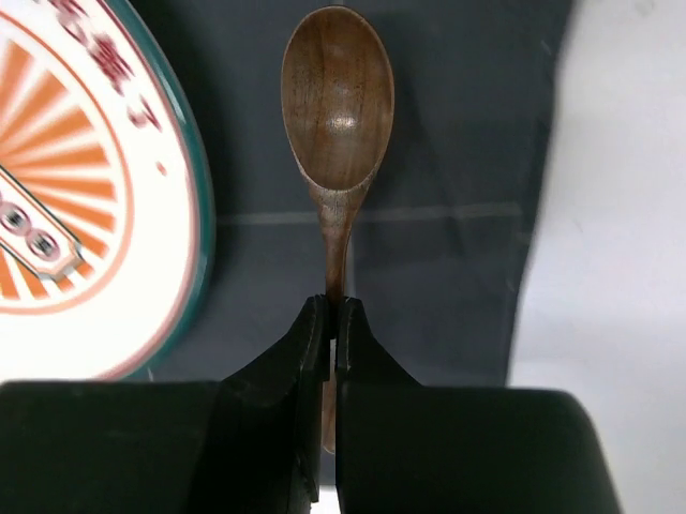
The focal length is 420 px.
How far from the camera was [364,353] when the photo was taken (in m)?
0.09

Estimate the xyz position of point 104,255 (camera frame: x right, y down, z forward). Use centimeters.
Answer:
(-10.2, 0.1, 17.1)

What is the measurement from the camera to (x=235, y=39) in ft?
0.45

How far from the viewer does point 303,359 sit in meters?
0.09

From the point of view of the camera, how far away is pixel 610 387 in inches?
7.65

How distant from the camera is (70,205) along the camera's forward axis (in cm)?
16.3

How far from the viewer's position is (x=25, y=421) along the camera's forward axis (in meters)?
0.03

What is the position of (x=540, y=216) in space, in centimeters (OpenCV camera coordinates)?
(7.3, -1.4, 16.2)

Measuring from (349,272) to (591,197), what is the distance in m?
0.10

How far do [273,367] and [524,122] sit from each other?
12.0 centimetres

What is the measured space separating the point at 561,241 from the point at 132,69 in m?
0.17

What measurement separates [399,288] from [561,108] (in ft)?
0.29

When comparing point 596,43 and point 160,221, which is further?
point 160,221

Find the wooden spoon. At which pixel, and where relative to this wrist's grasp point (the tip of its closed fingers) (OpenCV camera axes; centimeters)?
(338, 107), offset (0.2, -6.2, -2.7)

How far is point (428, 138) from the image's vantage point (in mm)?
150

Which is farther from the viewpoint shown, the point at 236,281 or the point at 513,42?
the point at 236,281

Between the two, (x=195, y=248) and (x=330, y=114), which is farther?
(x=195, y=248)

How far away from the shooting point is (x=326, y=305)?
135 mm
